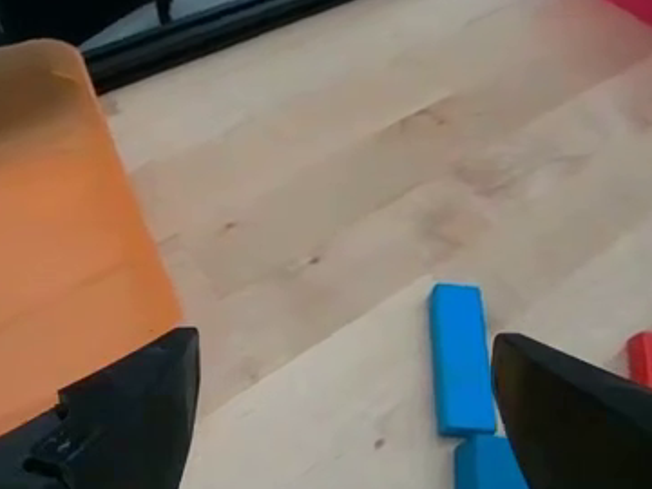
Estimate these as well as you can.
Looking through the camera, the blue block at (460, 357) is about 29 centimeters away.
The distance between the camera and the spot at (341, 249) comes out to 33 centimeters.
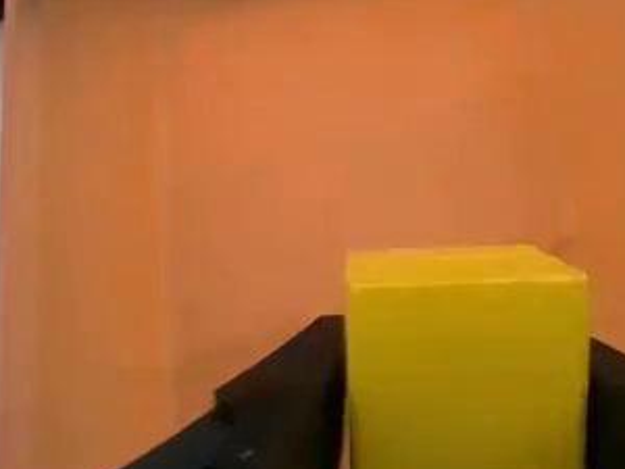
Looking through the camera, the orange tray at (342, 115) is about 19 centimeters away.
The distance between the camera and the spot at (401, 349) comes out to 8 centimeters.
